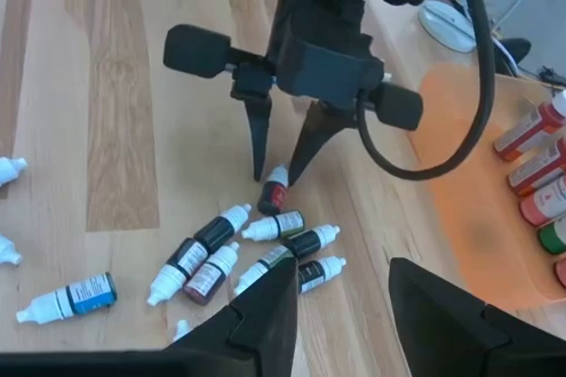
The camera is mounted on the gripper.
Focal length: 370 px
Input: Jaw opening for the small vial @ x=85, y=296, in centimetres?
Output: 1.7
Input: Say the depth of the small vial @ x=85, y=296. Use centimetres.
Output: 21.0
